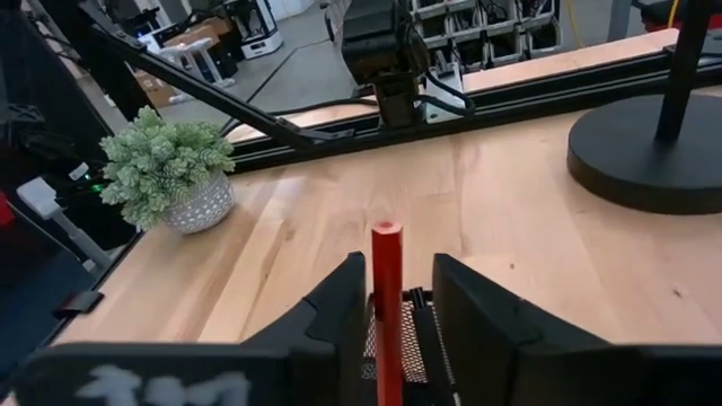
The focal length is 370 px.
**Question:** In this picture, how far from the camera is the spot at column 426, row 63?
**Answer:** Roughly 0.444 metres

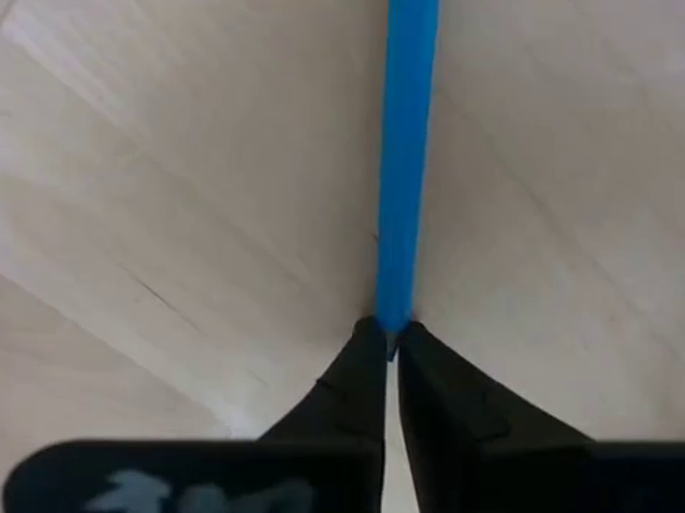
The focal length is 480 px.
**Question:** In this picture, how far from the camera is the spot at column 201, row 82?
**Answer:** Roughly 0.085 metres

